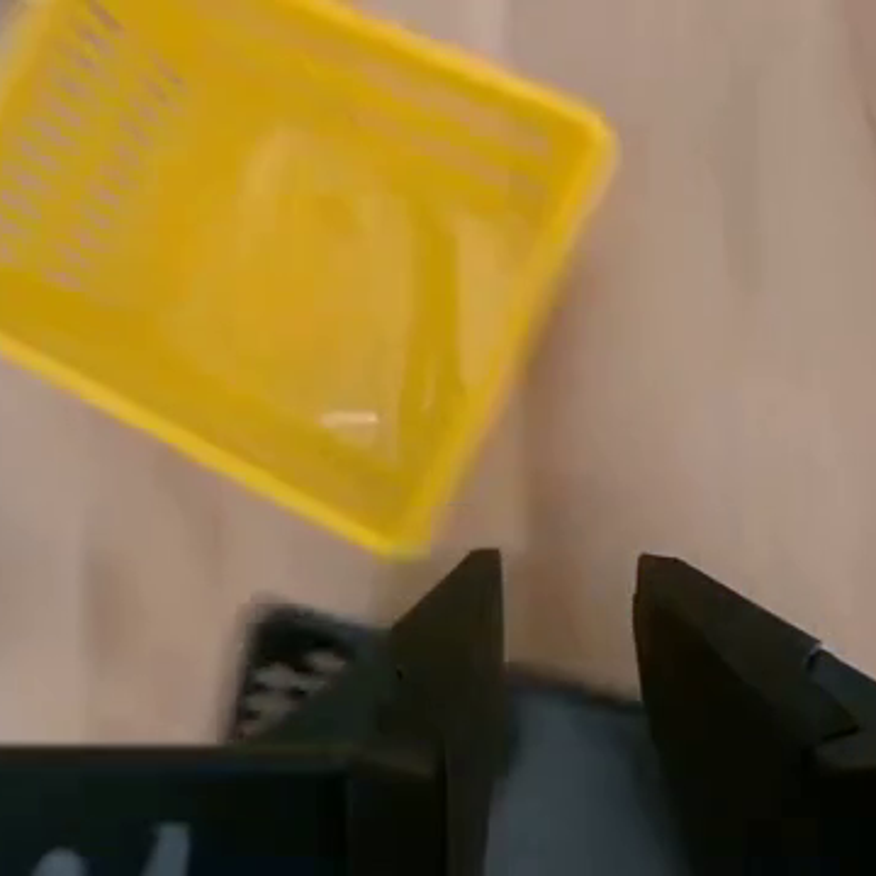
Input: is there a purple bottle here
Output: No.
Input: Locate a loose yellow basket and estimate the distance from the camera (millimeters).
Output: <256, 268>, 245 mm
